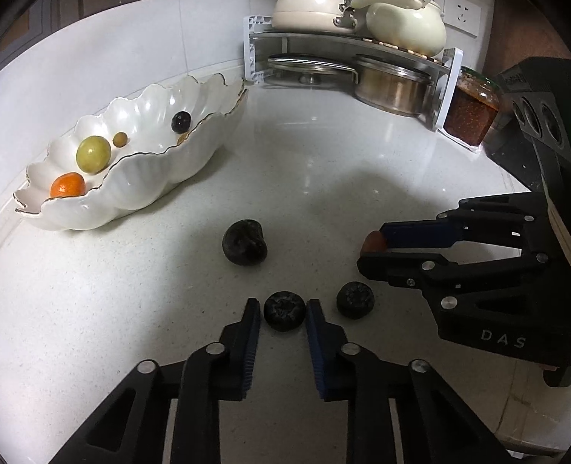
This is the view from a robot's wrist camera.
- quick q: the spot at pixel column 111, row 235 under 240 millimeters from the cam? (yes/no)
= yes
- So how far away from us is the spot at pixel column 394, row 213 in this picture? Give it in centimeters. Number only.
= 18.1
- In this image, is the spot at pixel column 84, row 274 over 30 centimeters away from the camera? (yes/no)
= no
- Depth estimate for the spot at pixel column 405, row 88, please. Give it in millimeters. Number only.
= 311
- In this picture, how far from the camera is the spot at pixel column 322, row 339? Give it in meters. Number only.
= 0.084
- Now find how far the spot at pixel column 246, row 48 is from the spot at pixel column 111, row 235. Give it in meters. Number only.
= 0.431
